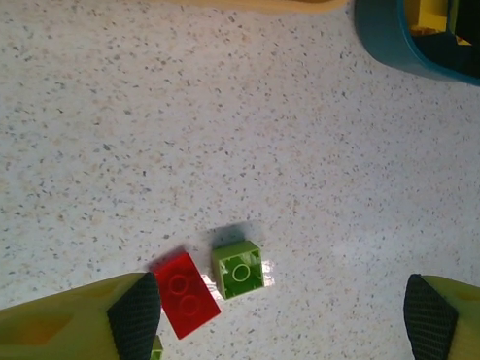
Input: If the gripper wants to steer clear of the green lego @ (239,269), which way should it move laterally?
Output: Right
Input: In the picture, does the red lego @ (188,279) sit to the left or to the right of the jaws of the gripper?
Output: Left
